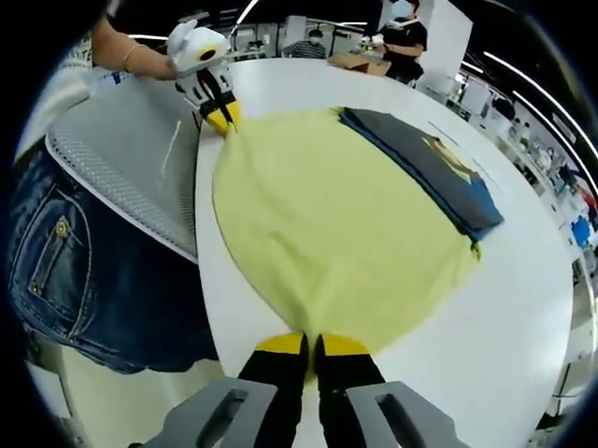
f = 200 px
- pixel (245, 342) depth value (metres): 0.113
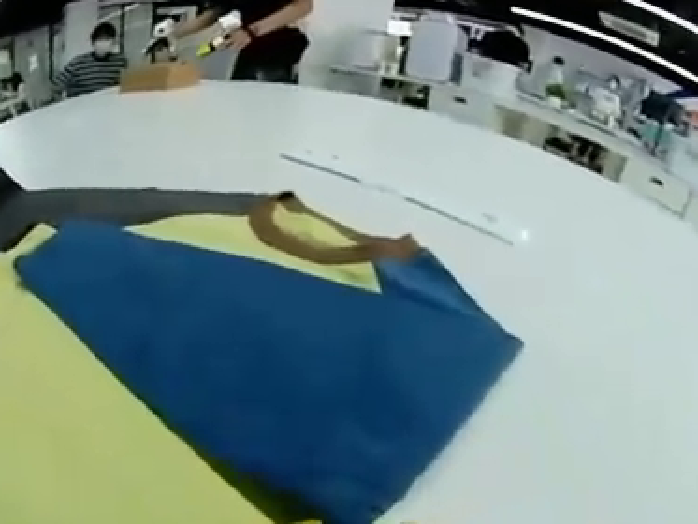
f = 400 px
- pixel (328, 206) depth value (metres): 0.348
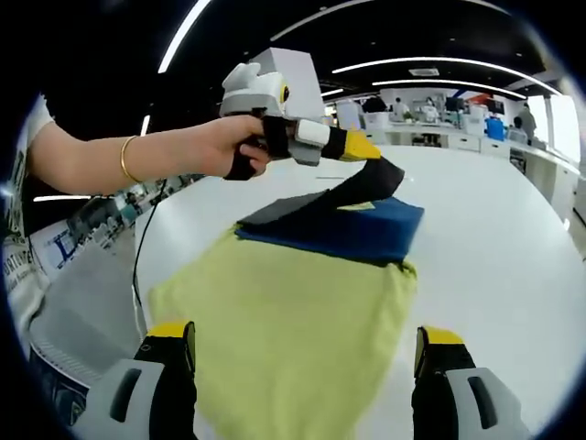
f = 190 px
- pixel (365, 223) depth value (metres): 0.293
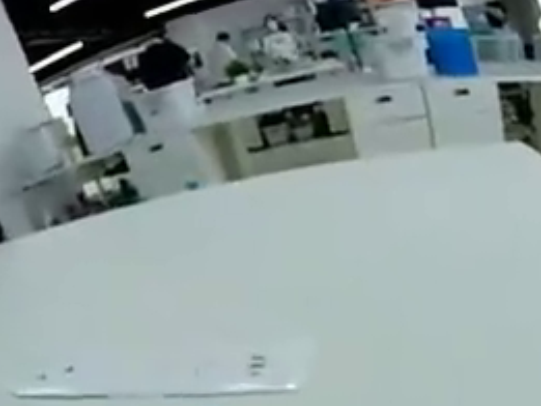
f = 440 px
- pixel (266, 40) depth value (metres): 5.560
